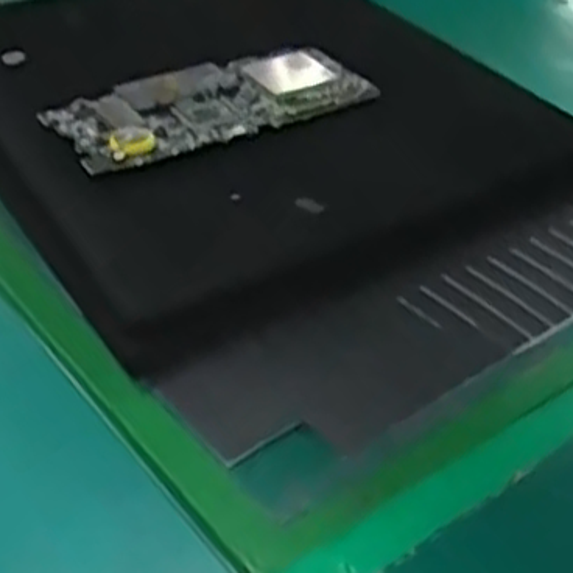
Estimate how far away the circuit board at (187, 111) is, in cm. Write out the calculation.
Edges: (37, 120), (378, 90)
Physical span ≈ 16.7 cm
Span in the image = √((378 − 37)² + (120 − 90)²) = 342 px
Focal length ≈ 1020 px
Distance = focal length × physical span / span in the image = 1020 × 16.7 / 342 = 49.8 cm
